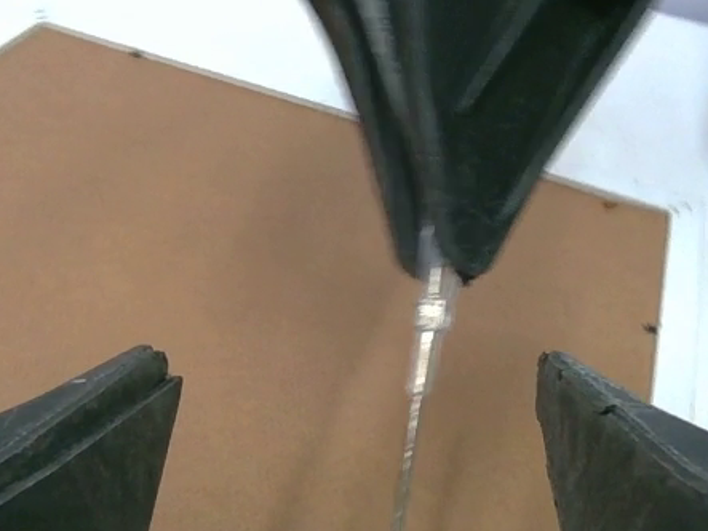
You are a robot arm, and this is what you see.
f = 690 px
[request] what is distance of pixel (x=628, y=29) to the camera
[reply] 15.7 centimetres.
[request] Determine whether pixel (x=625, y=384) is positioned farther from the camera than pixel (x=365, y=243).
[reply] No.
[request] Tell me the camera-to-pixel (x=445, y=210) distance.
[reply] 15.1 centimetres.
